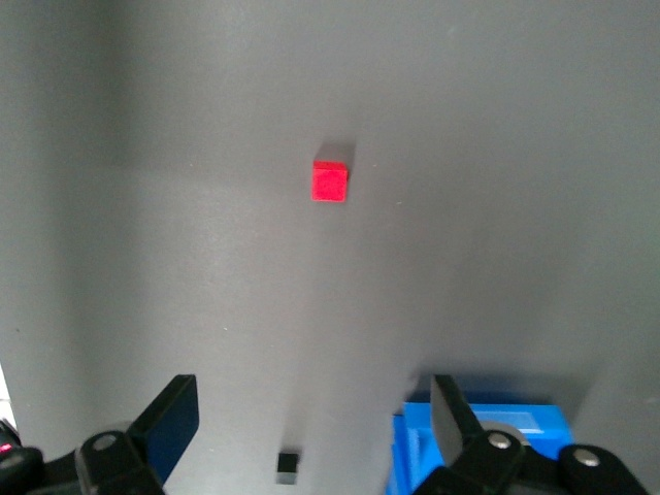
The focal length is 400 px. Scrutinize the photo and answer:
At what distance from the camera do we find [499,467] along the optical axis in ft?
0.30

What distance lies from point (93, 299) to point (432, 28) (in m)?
0.52

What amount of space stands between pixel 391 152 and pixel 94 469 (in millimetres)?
408

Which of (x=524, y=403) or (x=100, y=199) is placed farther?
(x=524, y=403)

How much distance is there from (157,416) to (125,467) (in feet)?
0.09

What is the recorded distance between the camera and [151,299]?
522 mm

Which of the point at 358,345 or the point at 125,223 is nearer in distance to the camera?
the point at 125,223

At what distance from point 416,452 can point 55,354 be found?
20.79 inches

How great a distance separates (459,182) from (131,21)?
0.38m

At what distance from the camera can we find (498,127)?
44.1 cm

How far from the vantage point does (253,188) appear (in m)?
0.46

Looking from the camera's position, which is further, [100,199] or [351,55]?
[100,199]

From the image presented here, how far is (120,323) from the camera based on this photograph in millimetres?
537

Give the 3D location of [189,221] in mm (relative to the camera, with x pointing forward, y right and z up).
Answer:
(472, -170, 33)

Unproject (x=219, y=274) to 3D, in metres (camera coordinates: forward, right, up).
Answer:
(0.510, -0.145, -0.033)

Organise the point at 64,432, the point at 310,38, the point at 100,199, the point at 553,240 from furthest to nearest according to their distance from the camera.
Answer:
the point at 64,432, the point at 553,240, the point at 100,199, the point at 310,38

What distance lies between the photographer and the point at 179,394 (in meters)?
0.13

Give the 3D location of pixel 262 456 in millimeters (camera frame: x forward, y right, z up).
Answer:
(687, -122, -359)

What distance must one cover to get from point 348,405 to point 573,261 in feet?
1.30

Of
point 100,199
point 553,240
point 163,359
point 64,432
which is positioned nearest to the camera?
point 100,199

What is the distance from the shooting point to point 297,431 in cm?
66.2

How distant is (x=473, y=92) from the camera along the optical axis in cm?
42.2

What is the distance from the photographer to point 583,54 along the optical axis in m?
0.41
